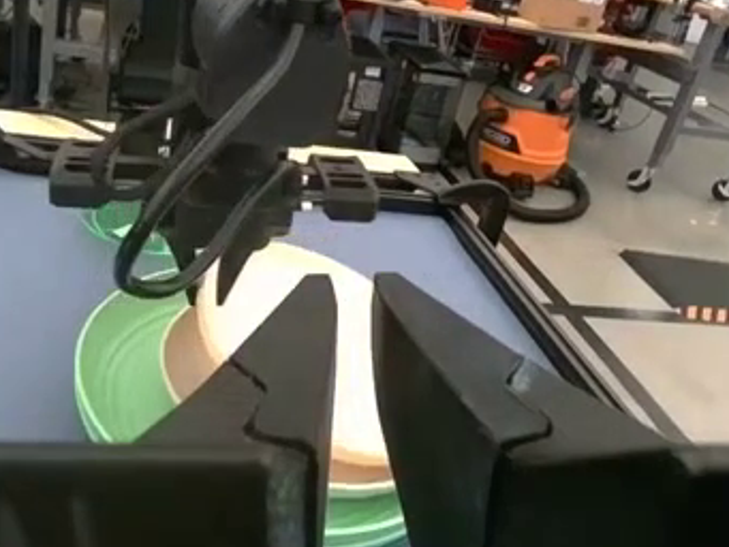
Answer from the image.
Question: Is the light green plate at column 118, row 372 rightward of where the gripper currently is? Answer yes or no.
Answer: No.

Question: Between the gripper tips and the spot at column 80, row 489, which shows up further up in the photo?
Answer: In the photo, the gripper tips appear further up.

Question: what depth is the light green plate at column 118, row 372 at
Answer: The image puts the light green plate at column 118, row 372 at a depth of 432 mm.

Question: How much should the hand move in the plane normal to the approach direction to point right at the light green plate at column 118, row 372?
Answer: The in-plane displacement from the gripper axis to the light green plate at column 118, row 372 amounts to 112 mm to the left and 207 mm down.

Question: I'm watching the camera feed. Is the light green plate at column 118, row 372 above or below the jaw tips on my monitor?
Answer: The light green plate at column 118, row 372 appears below the jaw tips in the picture.

